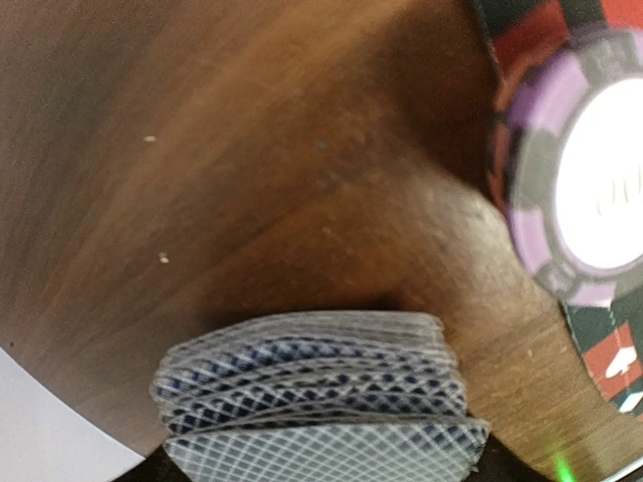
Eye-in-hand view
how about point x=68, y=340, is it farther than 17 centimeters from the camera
no
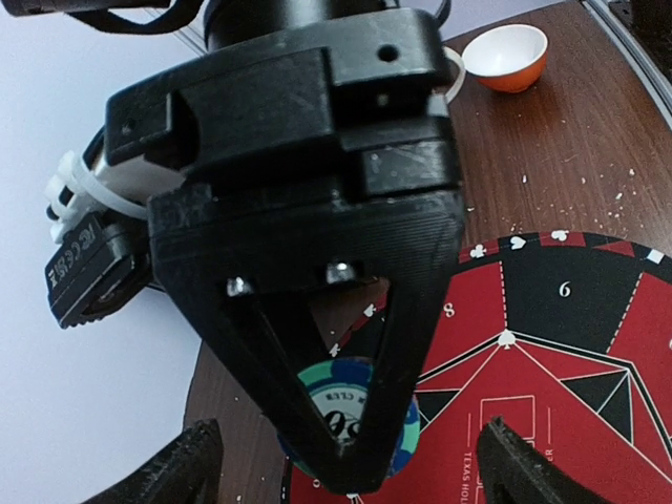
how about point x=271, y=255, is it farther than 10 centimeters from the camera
no
